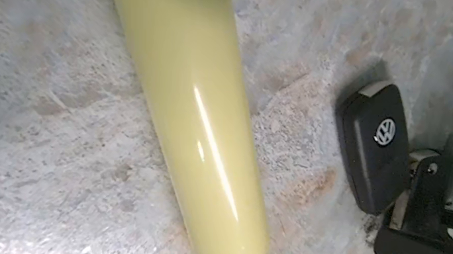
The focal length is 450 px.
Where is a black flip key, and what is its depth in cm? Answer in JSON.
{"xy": [371, 111], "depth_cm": 20.1}
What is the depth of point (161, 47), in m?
0.126
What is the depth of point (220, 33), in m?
0.132
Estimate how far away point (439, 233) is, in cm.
25.3
